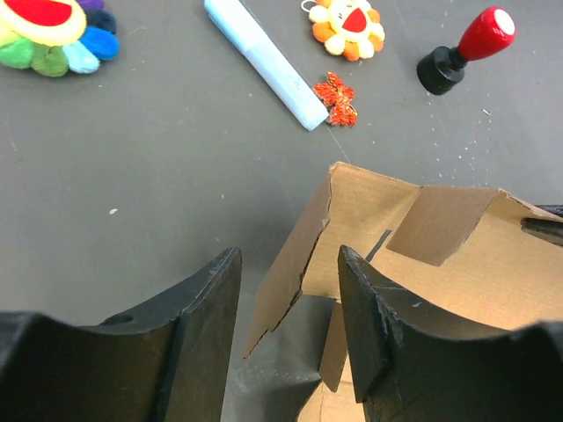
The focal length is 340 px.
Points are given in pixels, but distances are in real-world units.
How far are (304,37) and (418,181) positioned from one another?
0.15 meters

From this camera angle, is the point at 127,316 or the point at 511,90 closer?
the point at 127,316

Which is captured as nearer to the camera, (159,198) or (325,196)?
(325,196)

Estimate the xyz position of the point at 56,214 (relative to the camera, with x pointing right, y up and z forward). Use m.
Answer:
(-0.120, -0.002, 0.178)

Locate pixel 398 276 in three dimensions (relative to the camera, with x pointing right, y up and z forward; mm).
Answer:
(65, -37, 198)

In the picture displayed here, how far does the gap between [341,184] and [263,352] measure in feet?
0.37

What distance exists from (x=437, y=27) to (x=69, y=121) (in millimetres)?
367

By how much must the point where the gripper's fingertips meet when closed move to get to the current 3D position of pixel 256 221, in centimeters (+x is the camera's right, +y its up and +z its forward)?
(-2.0, 1.2, 7.3)

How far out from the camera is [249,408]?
0.628ft

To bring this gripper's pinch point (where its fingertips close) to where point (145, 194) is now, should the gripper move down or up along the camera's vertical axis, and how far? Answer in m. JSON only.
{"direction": "up", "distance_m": 0.029}

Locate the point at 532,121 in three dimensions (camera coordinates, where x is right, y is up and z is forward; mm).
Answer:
(288, 105, 397)

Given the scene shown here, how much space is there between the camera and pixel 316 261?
0.20 meters

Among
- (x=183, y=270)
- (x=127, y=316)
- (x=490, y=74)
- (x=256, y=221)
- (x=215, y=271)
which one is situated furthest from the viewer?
(x=490, y=74)

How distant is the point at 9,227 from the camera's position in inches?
6.61

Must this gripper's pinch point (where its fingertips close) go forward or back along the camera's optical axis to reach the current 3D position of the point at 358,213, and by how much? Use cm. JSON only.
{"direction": "forward", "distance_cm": 2.6}

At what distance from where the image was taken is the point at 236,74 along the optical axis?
0.807ft

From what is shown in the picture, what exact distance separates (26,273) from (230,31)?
7.64 inches

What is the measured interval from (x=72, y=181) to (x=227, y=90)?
0.379 ft

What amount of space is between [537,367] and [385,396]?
0.05 m

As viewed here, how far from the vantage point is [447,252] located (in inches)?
5.34

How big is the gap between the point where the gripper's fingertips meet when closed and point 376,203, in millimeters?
56

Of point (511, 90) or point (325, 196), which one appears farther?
point (511, 90)

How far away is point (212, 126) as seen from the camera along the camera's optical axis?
228 millimetres

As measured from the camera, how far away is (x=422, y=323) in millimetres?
70

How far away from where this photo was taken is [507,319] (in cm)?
21.3

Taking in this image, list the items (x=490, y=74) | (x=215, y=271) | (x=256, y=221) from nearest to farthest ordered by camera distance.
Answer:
(x=215, y=271) < (x=256, y=221) < (x=490, y=74)

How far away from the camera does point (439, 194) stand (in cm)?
15.5
